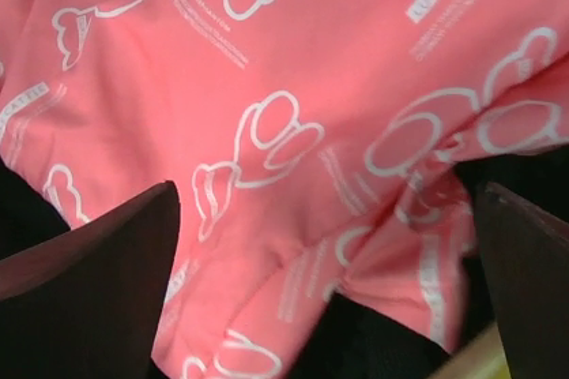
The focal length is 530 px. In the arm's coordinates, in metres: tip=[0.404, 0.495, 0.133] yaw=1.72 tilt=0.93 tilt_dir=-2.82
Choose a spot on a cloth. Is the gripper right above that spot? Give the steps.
Cloth: at (121, 6)
Spot straight below the gripper: (344, 182)
Error right in the image: about -0.098 m
Error up in the image: about 0.069 m
Image right, in the arm's axes = (cos(yaw), sin(yaw)) = (cos(1.72), sin(1.72)) = (-0.149, 0.989)
Image up, in the arm's axes = (-sin(yaw), cos(yaw)) = (-0.989, -0.149)
Move = error right * image right + error up * image up = -0.098 * (-0.149, 0.989) + 0.069 * (-0.989, -0.149) = (-0.054, -0.107) m
New position = tip + move = (0.404, 0.495) + (-0.054, -0.107) = (0.350, 0.388) m
Distance to move = sqrt((-0.054)^2 + (-0.107)^2) = 0.120 m
Lined up (within 0.02 m)? 0.120 >= 0.02, so no
